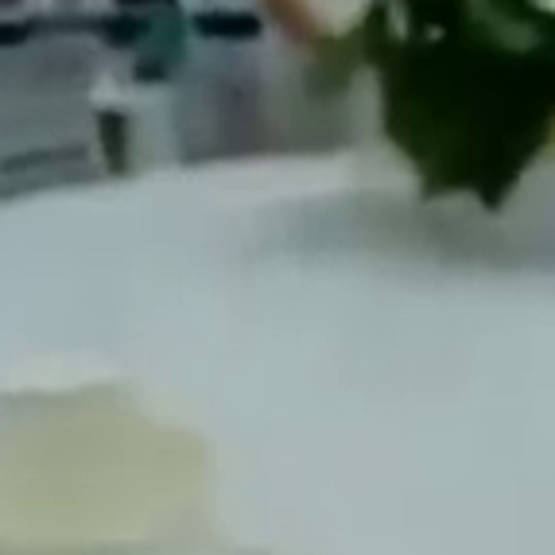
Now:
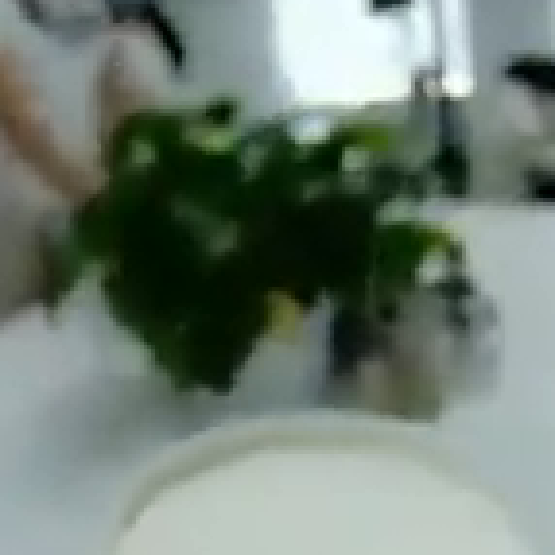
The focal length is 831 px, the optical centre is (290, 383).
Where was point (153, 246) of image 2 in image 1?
[443, 40]
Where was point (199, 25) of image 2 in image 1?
out of view
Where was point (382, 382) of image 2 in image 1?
out of view
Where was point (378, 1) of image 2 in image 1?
out of view
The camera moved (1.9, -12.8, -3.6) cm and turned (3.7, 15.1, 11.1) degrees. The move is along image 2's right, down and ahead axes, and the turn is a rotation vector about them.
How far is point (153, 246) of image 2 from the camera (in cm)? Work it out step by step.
Same point in image 1: (443, 40)
Lens distortion: too large to triangulate
Depth ≈ 70.0 cm
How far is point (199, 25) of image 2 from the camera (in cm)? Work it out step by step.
Same point in image 1: out of view, so can't triangulate
Depth ≈ 586.9 cm
